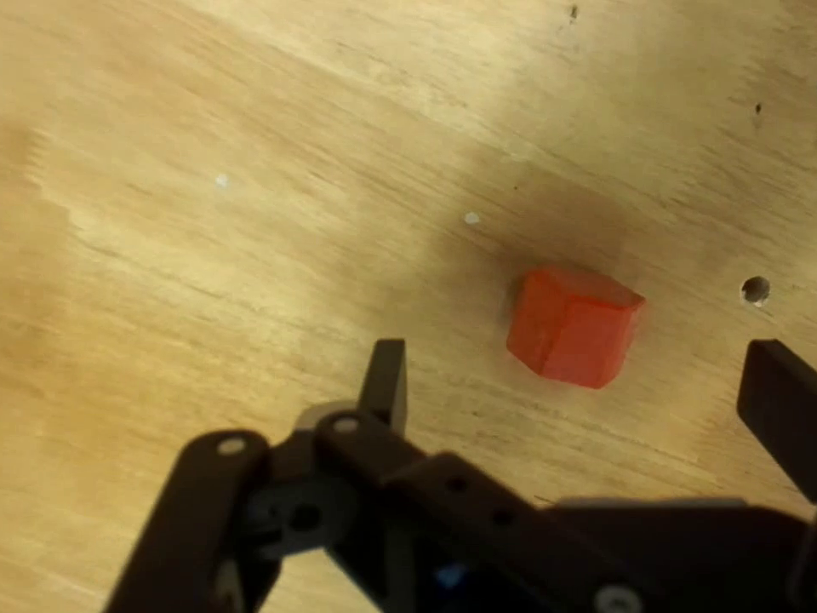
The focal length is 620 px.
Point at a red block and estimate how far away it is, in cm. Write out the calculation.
Position in the image: (575, 331)
Endpoints: (513, 303), (629, 346)
Span in pixels = √((629 − 513)² + (346 − 303)²) = 124 px
Actual span ≈ 3.8 cm
Depth = focal length × actual span ÷ span in pixels = 620 × 3.8 ÷ 124 = 19.0 cm
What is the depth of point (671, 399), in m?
0.232
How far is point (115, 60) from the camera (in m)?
0.196
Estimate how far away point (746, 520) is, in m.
0.093
